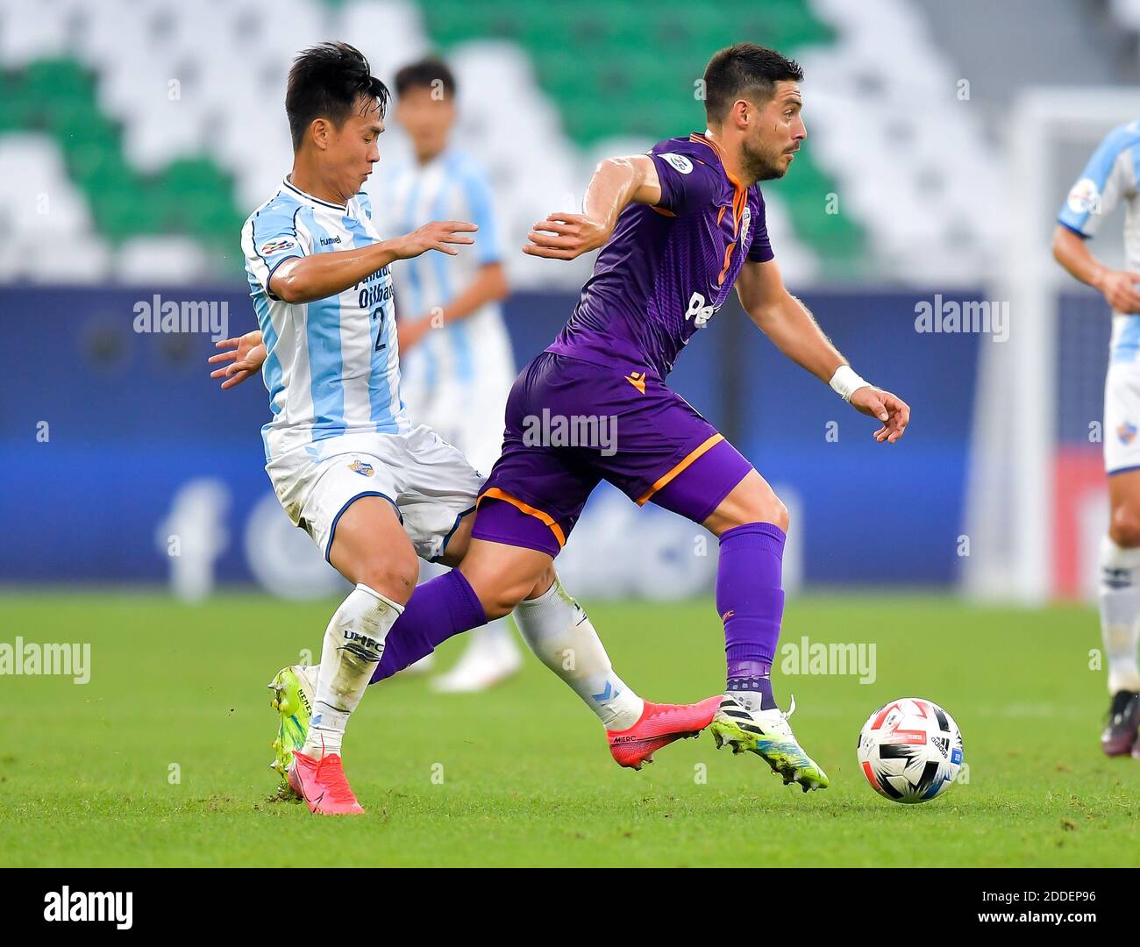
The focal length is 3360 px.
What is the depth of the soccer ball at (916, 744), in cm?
923.4
